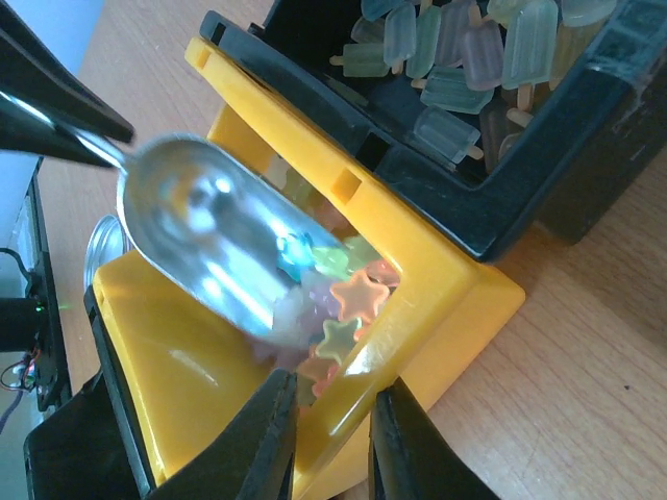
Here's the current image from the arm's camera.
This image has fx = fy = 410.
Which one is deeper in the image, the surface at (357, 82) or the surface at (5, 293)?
the surface at (5, 293)

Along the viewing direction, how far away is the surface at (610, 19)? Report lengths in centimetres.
6.0 cm

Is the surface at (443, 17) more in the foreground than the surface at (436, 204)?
no

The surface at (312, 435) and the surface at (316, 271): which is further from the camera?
the surface at (316, 271)

